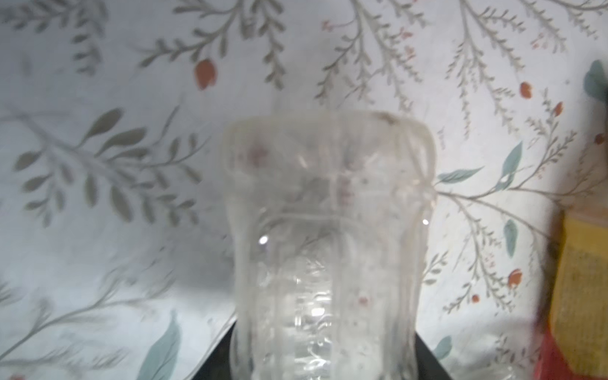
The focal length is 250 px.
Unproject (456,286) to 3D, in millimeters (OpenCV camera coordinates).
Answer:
(89, 52, 140)

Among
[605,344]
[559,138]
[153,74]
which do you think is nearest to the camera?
[153,74]

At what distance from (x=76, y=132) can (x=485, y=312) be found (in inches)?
8.67

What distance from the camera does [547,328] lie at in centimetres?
14.9

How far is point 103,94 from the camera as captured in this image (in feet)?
0.306

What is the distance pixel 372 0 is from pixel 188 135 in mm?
94

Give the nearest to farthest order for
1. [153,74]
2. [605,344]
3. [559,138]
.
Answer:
[153,74] → [605,344] → [559,138]

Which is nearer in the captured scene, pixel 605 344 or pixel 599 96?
pixel 605 344

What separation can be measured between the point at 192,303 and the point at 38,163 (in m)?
0.073

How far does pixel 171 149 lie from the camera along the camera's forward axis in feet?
0.329

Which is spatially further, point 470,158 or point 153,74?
point 470,158

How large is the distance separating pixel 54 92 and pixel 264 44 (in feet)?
0.244

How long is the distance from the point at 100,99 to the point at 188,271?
0.225ft

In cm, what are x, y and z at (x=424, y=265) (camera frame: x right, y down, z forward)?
(6.6, 3.8, 13.3)

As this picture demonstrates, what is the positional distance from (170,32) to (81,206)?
6.8cm

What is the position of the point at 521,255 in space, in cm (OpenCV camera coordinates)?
(13.5, 3.8, 14.7)

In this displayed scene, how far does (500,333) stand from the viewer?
154mm

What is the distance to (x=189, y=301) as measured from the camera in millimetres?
111

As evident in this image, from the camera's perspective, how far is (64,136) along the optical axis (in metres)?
0.093

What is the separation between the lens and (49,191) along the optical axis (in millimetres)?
95

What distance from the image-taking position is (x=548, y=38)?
0.415 ft

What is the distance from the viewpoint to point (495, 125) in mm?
128

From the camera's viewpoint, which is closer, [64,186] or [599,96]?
[64,186]
